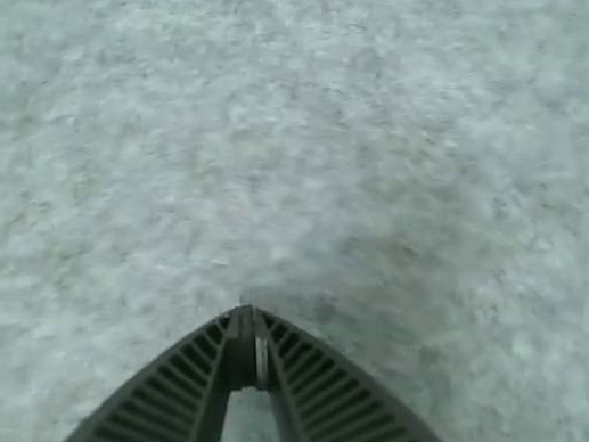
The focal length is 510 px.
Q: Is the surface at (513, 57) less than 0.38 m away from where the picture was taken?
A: Yes
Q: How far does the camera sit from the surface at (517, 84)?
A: I'd say 20.4 cm.
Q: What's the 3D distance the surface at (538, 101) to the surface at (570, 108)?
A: My estimate is 1.2 cm.
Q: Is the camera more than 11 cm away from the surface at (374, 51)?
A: Yes
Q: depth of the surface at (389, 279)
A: Somewhere near 16.8 cm.
